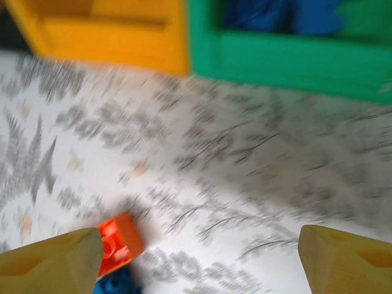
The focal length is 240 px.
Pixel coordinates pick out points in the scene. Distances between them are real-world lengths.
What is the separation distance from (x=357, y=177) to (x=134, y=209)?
0.513 feet

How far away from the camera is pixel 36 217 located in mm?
207

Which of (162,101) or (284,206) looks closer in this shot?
(284,206)

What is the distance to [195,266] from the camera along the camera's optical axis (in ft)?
0.557

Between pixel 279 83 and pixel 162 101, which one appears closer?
pixel 279 83

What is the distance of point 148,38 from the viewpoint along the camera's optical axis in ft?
0.469

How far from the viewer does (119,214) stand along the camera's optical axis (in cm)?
18.7

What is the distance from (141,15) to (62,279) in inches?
7.43

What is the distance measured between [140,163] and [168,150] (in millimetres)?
25

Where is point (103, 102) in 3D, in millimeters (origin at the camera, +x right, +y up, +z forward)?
(-78, 37, 199)

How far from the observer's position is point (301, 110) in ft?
0.526

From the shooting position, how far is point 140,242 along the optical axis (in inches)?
7.01

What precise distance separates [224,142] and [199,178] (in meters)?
0.032

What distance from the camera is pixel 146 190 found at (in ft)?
0.601

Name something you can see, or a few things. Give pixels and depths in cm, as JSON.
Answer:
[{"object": "green bin", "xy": [288, 55], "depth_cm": 12.4}, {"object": "blue brick", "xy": [117, 285], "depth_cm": 16.1}, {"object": "red-orange brick", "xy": [119, 242], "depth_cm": 16.4}]

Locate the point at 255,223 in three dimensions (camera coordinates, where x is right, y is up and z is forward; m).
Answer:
(0.039, -0.052, 0.162)

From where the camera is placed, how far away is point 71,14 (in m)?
0.185

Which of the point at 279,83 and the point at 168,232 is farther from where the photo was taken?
the point at 168,232
